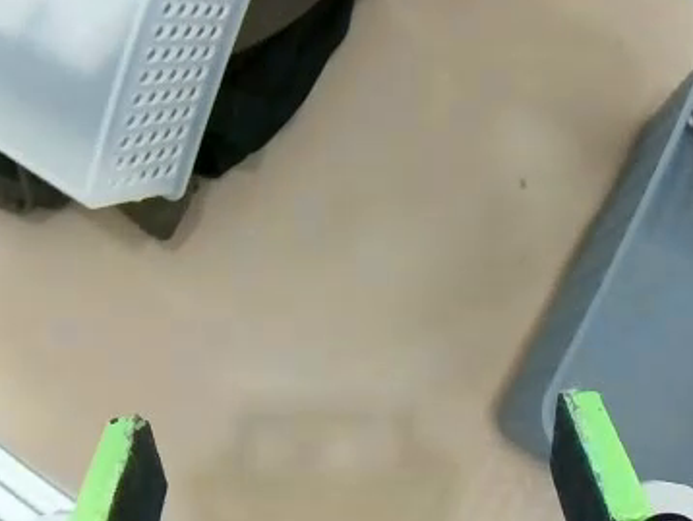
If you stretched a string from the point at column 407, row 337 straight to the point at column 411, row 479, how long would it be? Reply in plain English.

Straight-line distance, the point at column 407, row 337 to the point at column 411, row 479: 9.4 cm.

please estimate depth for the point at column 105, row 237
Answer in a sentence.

From the lens, the point at column 105, row 237 is about 46.8 cm away.

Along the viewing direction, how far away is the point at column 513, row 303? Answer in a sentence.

The point at column 513, row 303 appears at a camera distance of 47.5 cm.

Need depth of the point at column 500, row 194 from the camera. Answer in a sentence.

From where the picture was taken, the point at column 500, row 194 is about 49.1 cm away.

